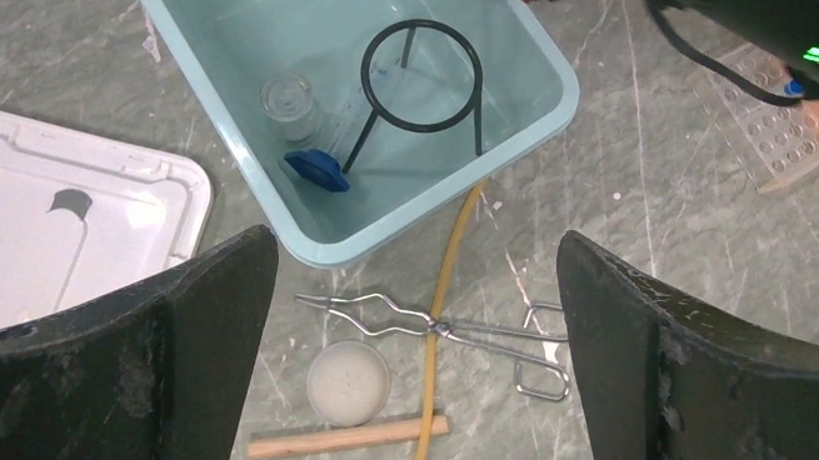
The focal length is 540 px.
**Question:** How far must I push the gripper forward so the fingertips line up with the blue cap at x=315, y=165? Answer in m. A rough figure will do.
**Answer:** 0.19

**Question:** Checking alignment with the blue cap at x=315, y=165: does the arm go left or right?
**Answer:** left

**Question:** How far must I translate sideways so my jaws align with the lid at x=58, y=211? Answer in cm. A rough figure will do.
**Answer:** left: 30

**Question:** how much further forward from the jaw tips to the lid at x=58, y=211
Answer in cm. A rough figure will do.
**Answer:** 16

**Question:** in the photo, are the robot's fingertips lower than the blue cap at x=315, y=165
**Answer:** yes

